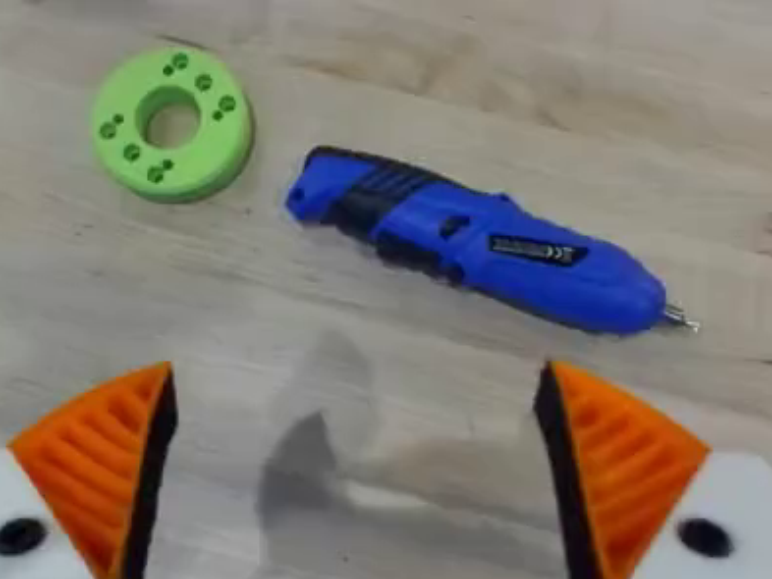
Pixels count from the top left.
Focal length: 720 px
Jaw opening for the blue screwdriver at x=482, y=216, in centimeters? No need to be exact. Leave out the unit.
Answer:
5
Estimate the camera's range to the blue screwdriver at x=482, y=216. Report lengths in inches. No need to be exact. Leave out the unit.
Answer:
15
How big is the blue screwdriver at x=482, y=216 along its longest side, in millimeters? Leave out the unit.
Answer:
227
